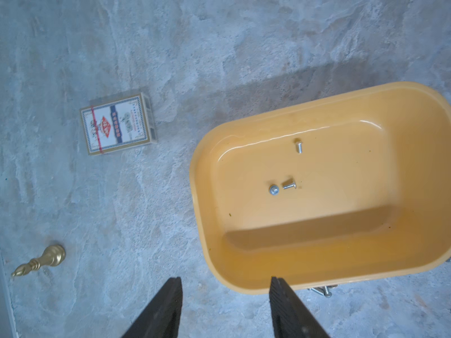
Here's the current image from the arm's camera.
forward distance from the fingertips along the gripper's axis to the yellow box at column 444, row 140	102 millimeters.
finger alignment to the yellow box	Right: 194 millimeters, up: 40 millimeters.
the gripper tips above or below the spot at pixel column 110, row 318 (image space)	Above.
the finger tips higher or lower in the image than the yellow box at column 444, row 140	Lower.
